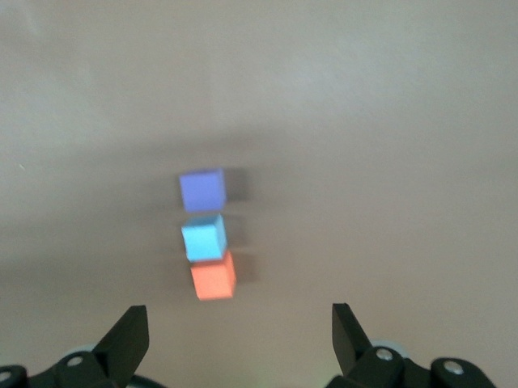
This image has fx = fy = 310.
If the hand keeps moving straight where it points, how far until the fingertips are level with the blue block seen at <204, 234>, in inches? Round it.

15 in

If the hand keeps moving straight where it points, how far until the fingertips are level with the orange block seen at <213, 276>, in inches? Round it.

15 in

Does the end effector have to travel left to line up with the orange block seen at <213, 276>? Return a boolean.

true

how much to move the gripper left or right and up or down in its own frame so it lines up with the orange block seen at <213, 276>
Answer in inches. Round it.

left by 3 in / down by 5 in

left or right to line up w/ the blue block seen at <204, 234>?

left

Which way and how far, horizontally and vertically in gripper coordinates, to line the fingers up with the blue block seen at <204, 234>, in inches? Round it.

left by 3 in / down by 2 in

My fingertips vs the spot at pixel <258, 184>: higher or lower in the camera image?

lower

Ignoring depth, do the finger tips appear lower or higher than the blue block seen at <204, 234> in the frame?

lower

